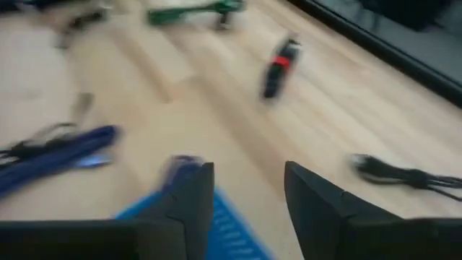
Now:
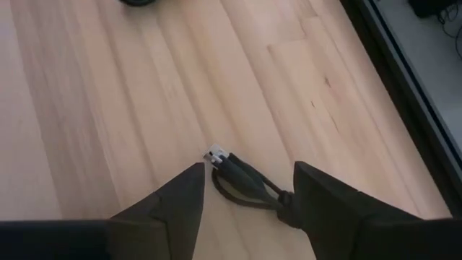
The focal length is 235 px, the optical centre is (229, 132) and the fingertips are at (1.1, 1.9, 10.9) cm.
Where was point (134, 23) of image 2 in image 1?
[273, 107]
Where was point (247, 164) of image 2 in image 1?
[378, 159]
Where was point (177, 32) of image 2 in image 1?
[296, 104]
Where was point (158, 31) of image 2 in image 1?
[286, 107]
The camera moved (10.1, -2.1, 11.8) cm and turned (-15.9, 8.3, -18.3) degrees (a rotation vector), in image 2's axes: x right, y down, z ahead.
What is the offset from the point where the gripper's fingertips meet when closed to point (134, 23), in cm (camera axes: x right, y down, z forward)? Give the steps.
Match in image 1: (273, 107)
Lens distortion: small
Corrected for the turn = (273, 107) rotated by (15.9, -8.3, 18.3) degrees = (257, 50)
Shift in x = 257 - 134 = 123 px
Pixels from centre = 257 - 229 = 28 px
Depth = (focal length * move right - pixels from centre * move ahead) / shift = (235 * 10.1 - 28 * 11.8) / 123 = (2373.5 - 330.4) / 123 = 2043.1 / 123 = 16.6 cm
Right of the camera = (x - centre x) * depth / focal length = (134 - 229) * 16.6 / 235 = -6.7 cm
Down from the camera = (y - centre y) * depth / focal length = (23 - 132) * 16.6 / 235 = -7.7 cm
From the fingertips = (right, down, depth) - fingertips = (-6.7, -7.7, 16.6) - (1.1, 1.9, 10.9) = (-7.8, -9.6, 5.7) cm
Between the fingers? no
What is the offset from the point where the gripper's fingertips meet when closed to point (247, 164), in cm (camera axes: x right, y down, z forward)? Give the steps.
Match in image 1: (378, 159)
Lens distortion: small
Corrected for the turn = (378, 159) rotated by (15.9, -8.3, 18.3) degrees = (328, 131)
Shift in x = 328 - 247 = 81 px
Pixels from centre = 328 - 229 = 99 px
Depth = (focal length * move right - pixels from centre * move ahead) / shift = (235 * 10.1 - 99 * 11.8) / 81 = (2373.5 - 1168.2) / 81 = 1205.3 / 81 = 14.9 cm
Right of the camera = (x - centre x) * depth / focal length = (247 - 229) * 14.9 / 235 = 1.1 cm
Down from the camera = (y - centre y) * depth / focal length = (164 - 132) * 14.9 / 235 = 2.0 cm
From the fingertips = (right, down, depth) - fingertips = (1.1, 2.0, 14.9) - (1.1, 1.9, 10.9) = (0.0, 0.1, 4.0) cm
Between the fingers? no
